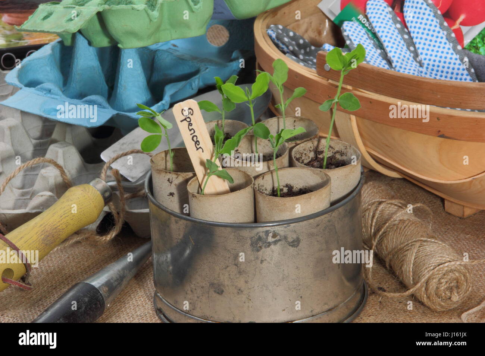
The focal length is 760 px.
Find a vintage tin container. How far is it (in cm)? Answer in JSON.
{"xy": [258, 266], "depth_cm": 47.0}
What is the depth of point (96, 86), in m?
0.65
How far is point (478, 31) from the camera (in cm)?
73.6
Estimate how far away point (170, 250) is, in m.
0.49
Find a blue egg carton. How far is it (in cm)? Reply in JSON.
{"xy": [122, 77], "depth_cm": 63.7}
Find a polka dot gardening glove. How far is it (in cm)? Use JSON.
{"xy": [294, 45], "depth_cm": 68.0}
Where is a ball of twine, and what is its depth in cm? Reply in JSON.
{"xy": [415, 254], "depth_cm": 53.7}
